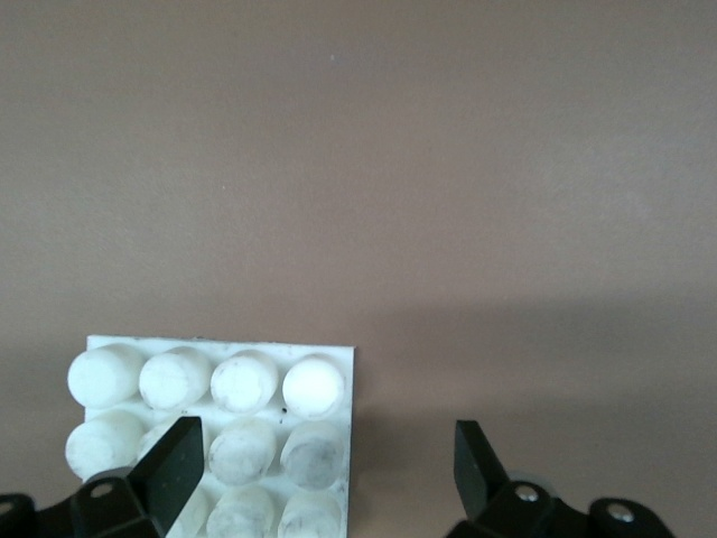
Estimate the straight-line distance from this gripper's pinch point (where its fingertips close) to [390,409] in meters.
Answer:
0.051

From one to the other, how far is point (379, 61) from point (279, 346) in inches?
5.69

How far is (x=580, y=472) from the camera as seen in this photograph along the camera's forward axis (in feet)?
0.674

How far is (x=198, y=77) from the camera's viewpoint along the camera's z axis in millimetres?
209

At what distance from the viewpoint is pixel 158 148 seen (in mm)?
209

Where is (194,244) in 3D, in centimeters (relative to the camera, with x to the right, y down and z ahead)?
(-8.1, -1.3, 20.9)

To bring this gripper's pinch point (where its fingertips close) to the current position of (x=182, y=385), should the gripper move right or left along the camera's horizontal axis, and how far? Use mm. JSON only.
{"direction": "left", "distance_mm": 67}

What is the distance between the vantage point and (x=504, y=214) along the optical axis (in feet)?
0.677

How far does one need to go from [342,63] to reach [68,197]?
0.148 m

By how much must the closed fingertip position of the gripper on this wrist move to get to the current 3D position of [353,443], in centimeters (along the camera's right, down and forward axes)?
(0.7, 2.4, 4.6)

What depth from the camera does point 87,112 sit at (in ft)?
0.688

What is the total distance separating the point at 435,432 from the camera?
0.207 meters

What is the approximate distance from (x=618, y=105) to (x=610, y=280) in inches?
3.30

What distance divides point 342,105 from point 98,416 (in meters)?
0.186

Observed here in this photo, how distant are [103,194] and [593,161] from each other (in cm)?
23.7

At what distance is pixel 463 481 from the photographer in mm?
135

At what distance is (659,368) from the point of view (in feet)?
0.673

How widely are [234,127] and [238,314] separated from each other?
90 mm

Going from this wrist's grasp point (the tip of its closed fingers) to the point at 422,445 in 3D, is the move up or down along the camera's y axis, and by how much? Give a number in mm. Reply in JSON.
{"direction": "down", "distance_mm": 24}

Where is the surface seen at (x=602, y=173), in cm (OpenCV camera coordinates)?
(11.5, -4.7, 20.6)

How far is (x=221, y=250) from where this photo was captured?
0.685ft

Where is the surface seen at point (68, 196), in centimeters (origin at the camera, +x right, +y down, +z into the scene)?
(-14.3, -3.6, 21.0)
